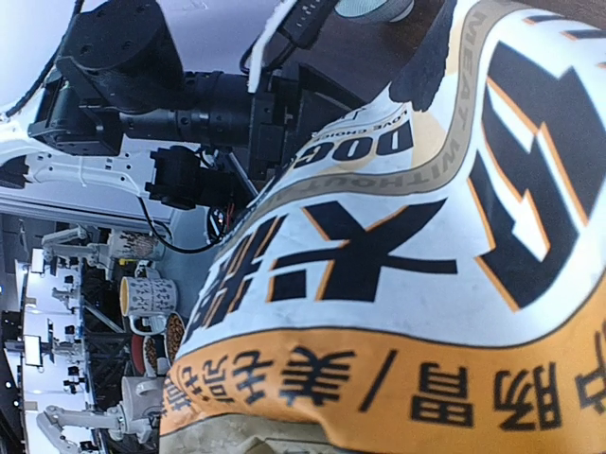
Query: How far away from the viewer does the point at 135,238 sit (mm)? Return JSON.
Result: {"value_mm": 710}
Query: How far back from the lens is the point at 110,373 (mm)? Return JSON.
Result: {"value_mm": 2728}
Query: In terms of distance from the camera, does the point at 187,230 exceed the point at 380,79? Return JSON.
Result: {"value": true}
